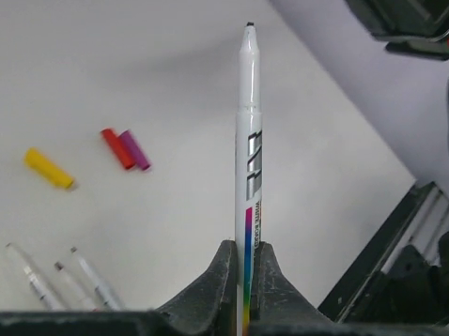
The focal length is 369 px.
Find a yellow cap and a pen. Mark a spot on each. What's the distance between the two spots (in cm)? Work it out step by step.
Yellow cap: pixel (49, 168), depth ≈ 29.6 cm
Pen: pixel (246, 150), depth ≈ 13.3 cm
Gap in the image plane ≈ 16.9 cm
Depth gap = 29.6 - 13.3 = 16.3 cm
Total distance = √(gap in the image plane² + depth gap²) = √(16.9² + 16.3²) = 23.5 cm
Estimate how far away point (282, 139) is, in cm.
48.8
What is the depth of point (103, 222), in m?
0.307
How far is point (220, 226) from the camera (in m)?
0.370
